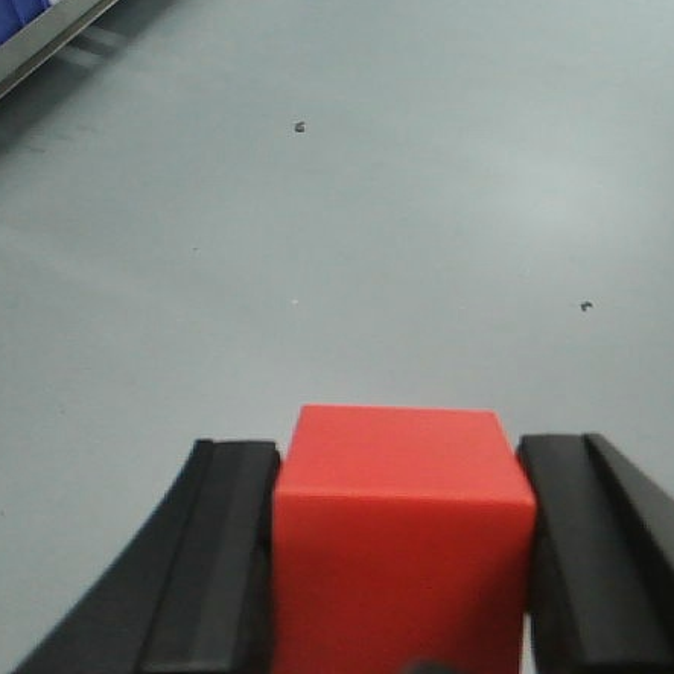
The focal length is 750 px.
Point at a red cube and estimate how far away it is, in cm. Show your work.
Pixel: (403, 507)
Edges: (273, 540), (530, 540)
Size in the image = 530 - 273 = 257 px
Physical size: about 3.2 cm
Distance = focal length * physical size / size in the image = 750 * 3.2 / 257 = 9.3 cm
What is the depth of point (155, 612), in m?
0.076
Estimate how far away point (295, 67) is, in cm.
170.5
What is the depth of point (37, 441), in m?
1.206
